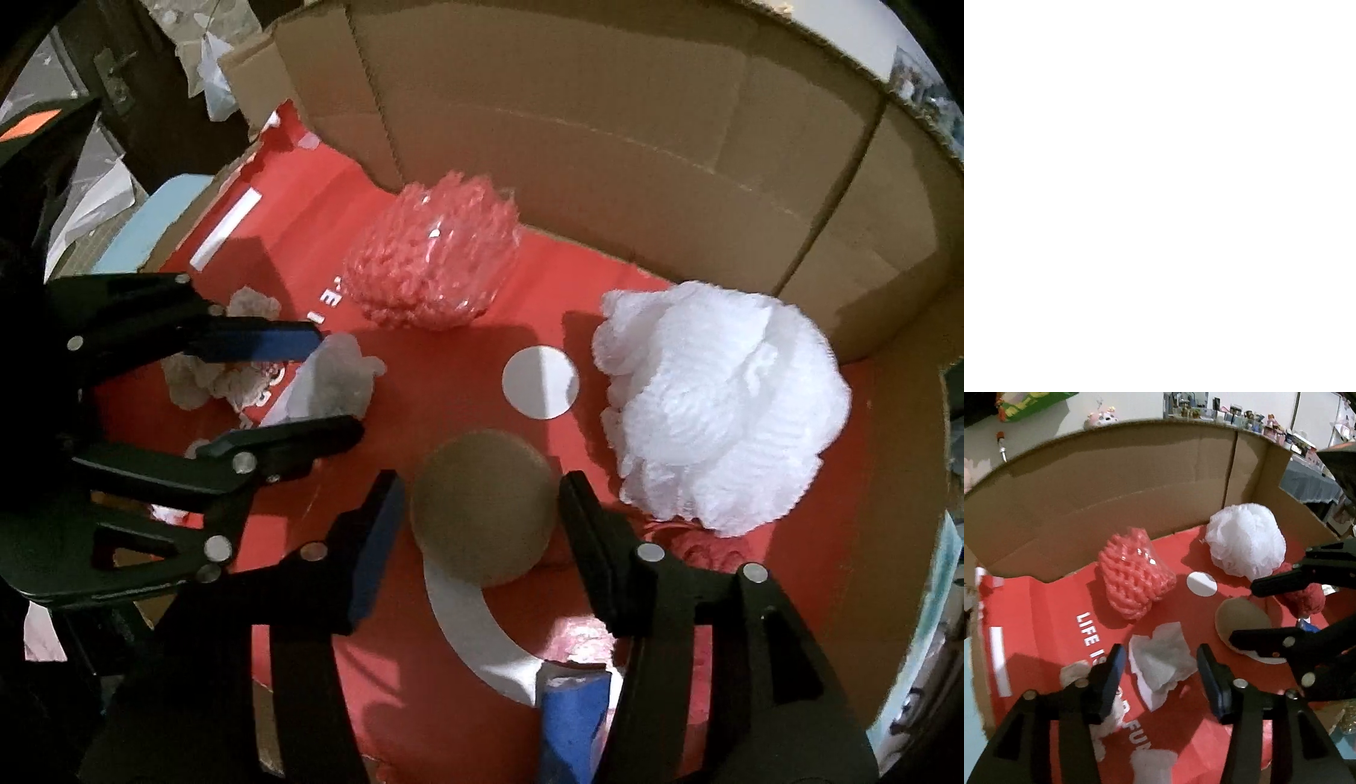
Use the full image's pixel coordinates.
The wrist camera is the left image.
(1) From the camera, how far is the tan round sponge at [483, 508]?
a: 172 mm
b: 121 mm
Solution: b: 121 mm
(2) Say which is more distant from the camera: the spot at pixel [591, 515] or the spot at pixel [341, 314].
a: the spot at pixel [341, 314]
b: the spot at pixel [591, 515]
Solution: a: the spot at pixel [341, 314]
(3) Which lies at the greater depth: the spot at pixel [452, 502] or the spot at pixel [170, 437]?
a: the spot at pixel [452, 502]
b: the spot at pixel [170, 437]
Solution: b: the spot at pixel [170, 437]
(4) Estimate how far from the lens the spot at pixel [217, 133] is.
a: 1410 mm
b: 774 mm
Solution: b: 774 mm
(5) ok so the spot at pixel [755, 356] and the spot at pixel [561, 397], which one is further away from the camera in this shot
a: the spot at pixel [755, 356]
b: the spot at pixel [561, 397]
Solution: b: the spot at pixel [561, 397]
(6) Could you tell me how far apart the spot at pixel [561, 397] and the tan round sponge at [483, 508] really are?
a: 55 mm
b: 287 mm
c: 95 mm
d: 165 mm
Solution: a: 55 mm
(7) how far away is the spot at pixel [170, 437] from the spot at pixel [341, 314]
a: 263 mm
b: 84 mm
c: 179 mm
d: 123 mm
Solution: d: 123 mm
(8) How far off is the spot at pixel [591, 515] from the spot at pixel [217, 133]?
a: 8831 mm
b: 2592 mm
c: 1404 mm
d: 4784 mm
Solution: c: 1404 mm
